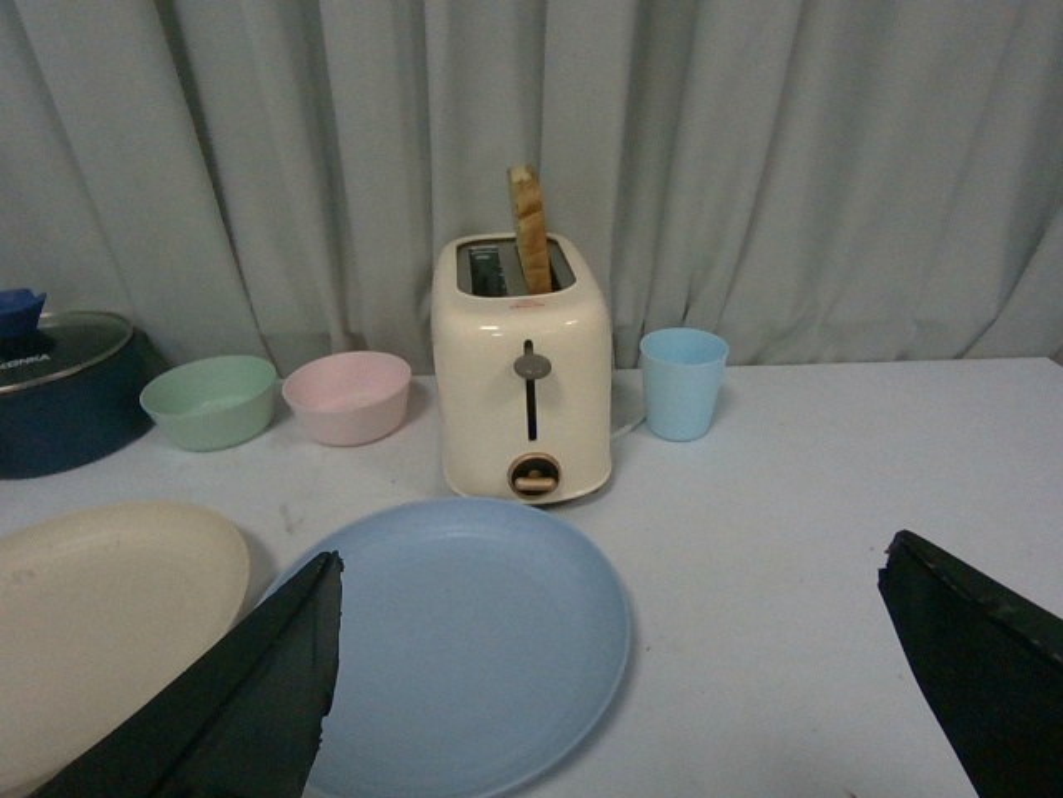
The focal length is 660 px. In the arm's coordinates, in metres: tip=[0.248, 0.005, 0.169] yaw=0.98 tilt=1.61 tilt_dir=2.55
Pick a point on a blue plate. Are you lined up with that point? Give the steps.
Blue plate: at (485, 627)
Going straight down, the gripper lands: below the image
Error right in the image ≈ -0.046 m
Error up in the image ≈ 0.222 m
Image right, in the arm's axes = (cos(yaw), sin(yaw)) = (cos(0.98), sin(0.98)) = (0.557, 0.830)
Image up, in the arm's axes = (-sin(yaw), cos(yaw)) = (-0.830, 0.557)
Move = error right × image right + error up × image up = -0.046 × (0.557, 0.830) + 0.222 × (-0.830, 0.557) = (-0.210, 0.085) m
Target = tip + move = (0.248, 0.005) + (-0.210, 0.085) = (0.038, 0.090) m
Distance to move = √((-0.210)² + 0.085²) = 0.227 m
Lined up (within 0.02 m)? 0.227 ≥ 0.02, so no
